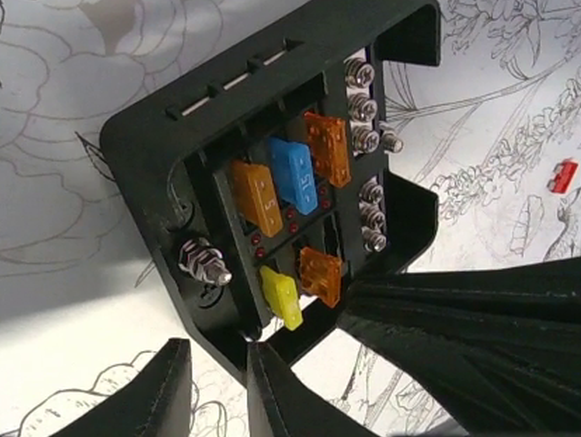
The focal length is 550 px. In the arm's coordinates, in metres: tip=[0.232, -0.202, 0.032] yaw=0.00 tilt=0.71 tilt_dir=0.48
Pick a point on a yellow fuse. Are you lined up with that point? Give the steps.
Yellow fuse: pixel (281, 292)
Going straight down, the gripper lands at: (147, 303)
Offset right in the image ~ 0.024 m
Offset up in the image ~ 0.012 m
Image right, in the arm's axes = (cos(yaw), sin(yaw)) = (cos(0.00), sin(0.00)) = (1.000, 0.000)
Image up, in the arm's axes = (-sin(yaw), cos(yaw)) = (0.000, 1.000)
Move = offset right * image right + offset up * image up = 0.024 * (1.000, 0.000) + 0.012 * (0.000, 1.000) = (0.024, 0.012) m
New position = tip + move = (0.232, -0.202) + (0.024, 0.012) = (0.256, -0.190) m
Distance to move = sqrt(0.024**2 + 0.012**2) = 0.027 m
Lined up (within 0.02 m)? 0.027 >= 0.02, so no
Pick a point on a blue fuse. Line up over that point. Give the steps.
Blue fuse: pixel (289, 156)
Going straight down, the gripper lands at: (147, 303)
Offset right in the image ~ 0.026 m
Offset up in the image ~ 0.050 m
Image right, in the arm's axes = (cos(yaw), sin(yaw)) = (cos(0.00), sin(0.00)) = (1.000, 0.000)
Image up, in the arm's axes = (-sin(yaw), cos(yaw)) = (0.000, 1.000)
Move = offset right * image right + offset up * image up = 0.026 * (1.000, 0.000) + 0.050 * (0.000, 1.000) = (0.026, 0.050) m
New position = tip + move = (0.232, -0.202) + (0.026, 0.050) = (0.258, -0.152) m
Distance to move = sqrt(0.026**2 + 0.050**2) = 0.056 m
Lined up to begin with (within 0.02 m)? 0.056 >= 0.02, so no
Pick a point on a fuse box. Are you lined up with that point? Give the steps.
Fuse box: pixel (261, 194)
Going straight down, the gripper lands at: (147, 303)
Offset right in the image ~ 0.017 m
Offset up in the image ~ 0.042 m
Image right, in the arm's axes = (cos(yaw), sin(yaw)) = (cos(0.00), sin(0.00)) = (1.000, 0.000)
Image up, in the arm's axes = (-sin(yaw), cos(yaw)) = (0.000, 1.000)
Move = offset right * image right + offset up * image up = 0.017 * (1.000, 0.000) + 0.042 * (0.000, 1.000) = (0.017, 0.042) m
New position = tip + move = (0.232, -0.202) + (0.017, 0.042) = (0.249, -0.160) m
Distance to move = sqrt(0.017**2 + 0.042**2) = 0.045 m
Lined up (within 0.02 m)? 0.045 >= 0.02, so no
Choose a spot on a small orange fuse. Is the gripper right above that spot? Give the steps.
Small orange fuse: pixel (317, 269)
Going straight down, the gripper lands at: (147, 303)
Offset right in the image ~ 0.040 m
Offset up in the image ~ 0.013 m
Image right, in the arm's axes = (cos(yaw), sin(yaw)) = (cos(0.00), sin(0.00)) = (1.000, 0.000)
Image up, in the arm's axes = (-sin(yaw), cos(yaw)) = (0.000, 1.000)
Move = offset right * image right + offset up * image up = 0.040 * (1.000, 0.000) + 0.013 * (0.000, 1.000) = (0.040, 0.013) m
New position = tip + move = (0.232, -0.202) + (0.040, 0.013) = (0.272, -0.189) m
Distance to move = sqrt(0.040**2 + 0.013**2) = 0.042 m
Lined up (within 0.02 m)? 0.042 >= 0.02, so no
